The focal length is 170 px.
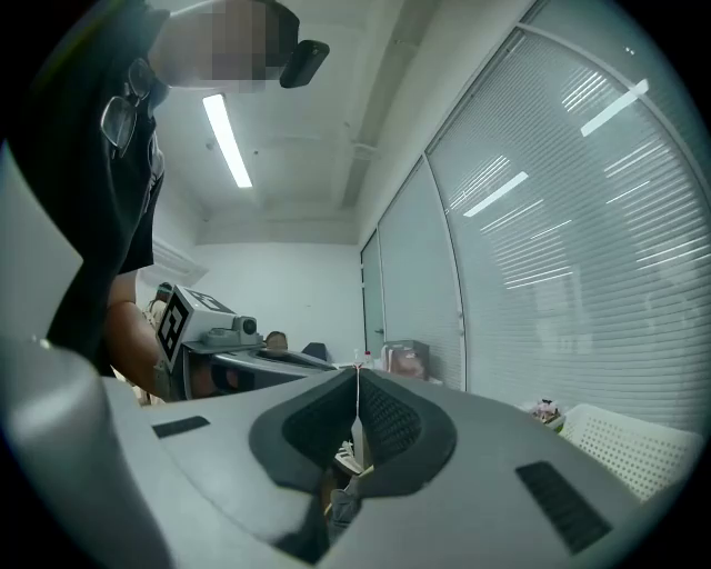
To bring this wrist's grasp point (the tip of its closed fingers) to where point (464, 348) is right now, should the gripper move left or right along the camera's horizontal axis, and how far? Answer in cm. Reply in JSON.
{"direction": "right", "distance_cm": 58.5}

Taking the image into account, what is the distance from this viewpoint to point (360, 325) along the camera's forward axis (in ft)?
8.71

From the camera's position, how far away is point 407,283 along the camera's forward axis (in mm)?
1398

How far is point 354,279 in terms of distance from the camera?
9.205 ft

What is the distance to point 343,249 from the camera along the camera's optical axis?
2.90 metres

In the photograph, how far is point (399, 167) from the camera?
1.42 m

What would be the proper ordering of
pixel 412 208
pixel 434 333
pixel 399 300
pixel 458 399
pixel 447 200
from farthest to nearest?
pixel 399 300 → pixel 412 208 → pixel 434 333 → pixel 447 200 → pixel 458 399

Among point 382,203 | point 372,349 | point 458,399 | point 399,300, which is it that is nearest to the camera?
point 458,399

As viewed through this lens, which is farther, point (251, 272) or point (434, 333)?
point (251, 272)

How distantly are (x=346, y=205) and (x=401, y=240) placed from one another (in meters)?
2.10

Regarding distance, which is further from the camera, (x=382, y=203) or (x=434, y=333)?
(x=382, y=203)

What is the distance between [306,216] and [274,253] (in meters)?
0.91

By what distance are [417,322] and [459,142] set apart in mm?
1262

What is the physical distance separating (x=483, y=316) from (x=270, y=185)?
324.4 cm

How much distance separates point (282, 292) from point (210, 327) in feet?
8.66

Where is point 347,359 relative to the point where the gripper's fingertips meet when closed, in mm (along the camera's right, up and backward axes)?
(-141, -1154, -2401)

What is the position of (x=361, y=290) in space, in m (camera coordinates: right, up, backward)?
(0.085, -0.122, -2.783)

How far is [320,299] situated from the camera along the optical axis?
8.641ft

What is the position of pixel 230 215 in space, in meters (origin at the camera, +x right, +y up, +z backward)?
(-2.414, 1.310, -2.632)

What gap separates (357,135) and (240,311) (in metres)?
3.04

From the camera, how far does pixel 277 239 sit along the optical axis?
2.71 metres

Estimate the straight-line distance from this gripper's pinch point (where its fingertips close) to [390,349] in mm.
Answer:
977

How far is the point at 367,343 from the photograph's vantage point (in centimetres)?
252.1

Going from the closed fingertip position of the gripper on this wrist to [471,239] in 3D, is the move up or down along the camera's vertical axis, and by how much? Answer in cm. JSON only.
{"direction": "up", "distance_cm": 28.2}

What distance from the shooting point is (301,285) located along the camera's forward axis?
2630 millimetres

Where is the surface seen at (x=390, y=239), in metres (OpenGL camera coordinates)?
(0.355, 0.459, -1.697)
